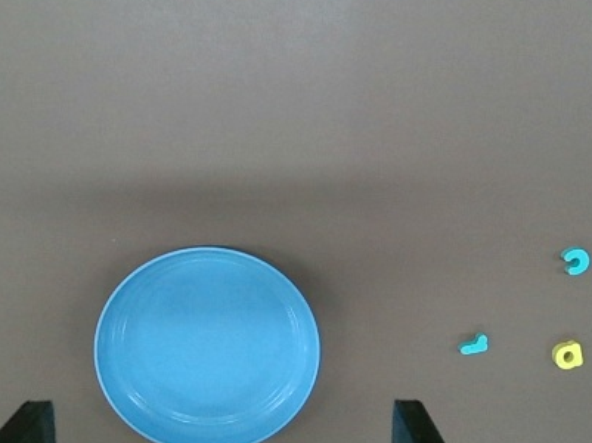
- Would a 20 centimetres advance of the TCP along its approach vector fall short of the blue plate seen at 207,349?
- Yep.
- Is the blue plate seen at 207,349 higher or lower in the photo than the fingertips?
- Higher.
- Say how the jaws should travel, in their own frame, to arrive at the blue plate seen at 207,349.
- 3.9 centimetres to the left; 10.7 centimetres down; 34.8 centimetres forward.
